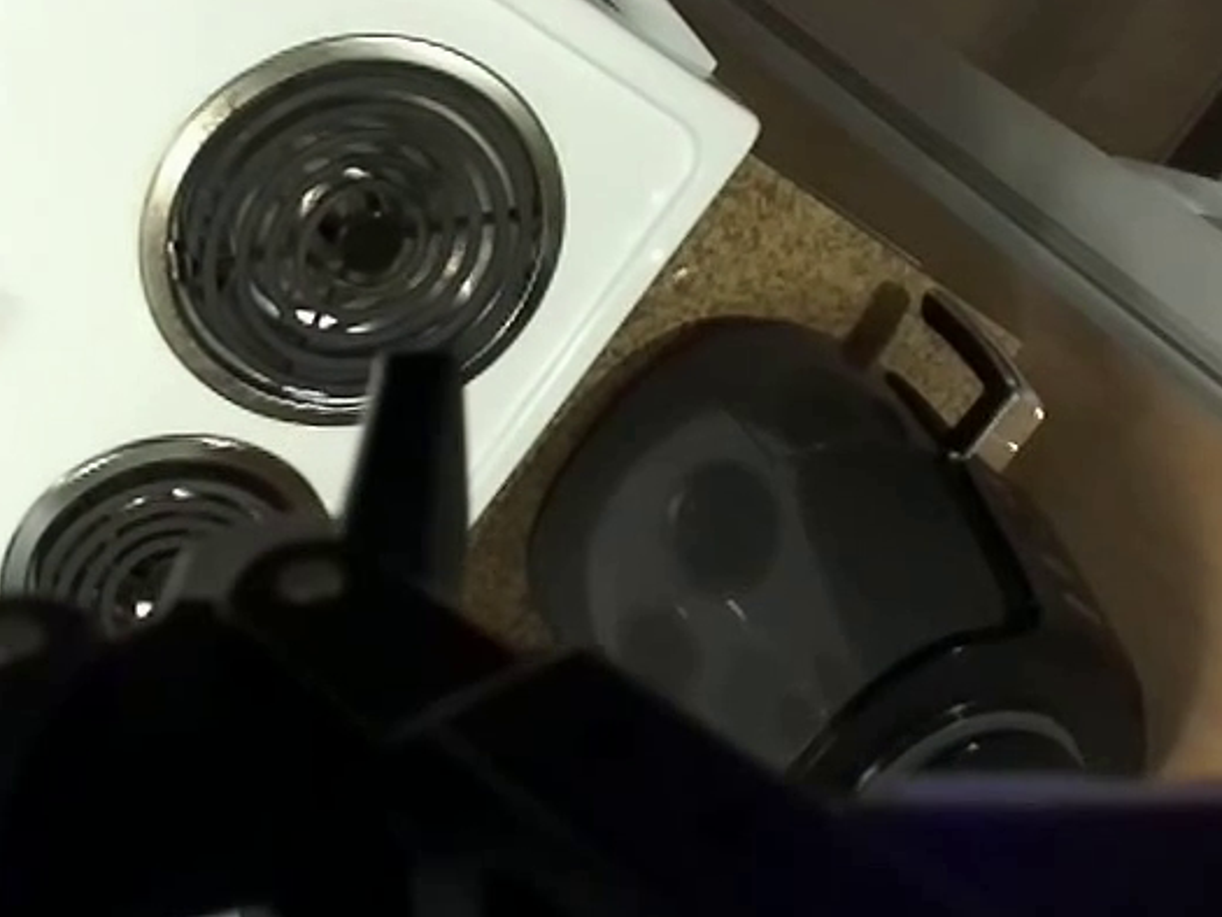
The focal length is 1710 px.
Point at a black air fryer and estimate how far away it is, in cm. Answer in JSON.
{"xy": [787, 552], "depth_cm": 100.4}
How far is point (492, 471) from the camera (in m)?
1.069
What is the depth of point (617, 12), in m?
1.000
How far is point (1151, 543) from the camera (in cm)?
108.9
